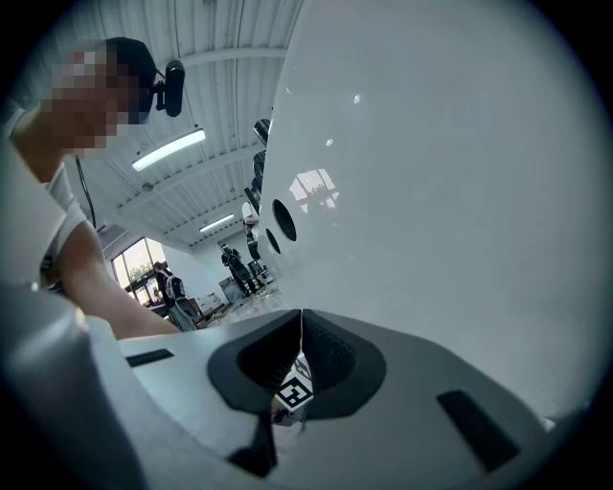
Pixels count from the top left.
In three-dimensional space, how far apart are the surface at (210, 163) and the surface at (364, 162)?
I'd say 3387 mm.
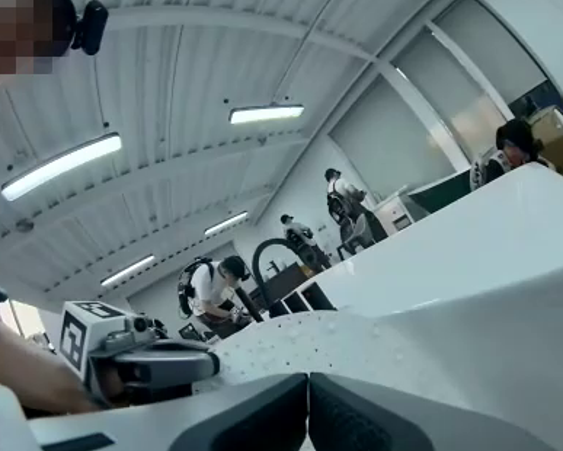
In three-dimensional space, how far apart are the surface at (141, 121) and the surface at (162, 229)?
I'd say 2745 mm.
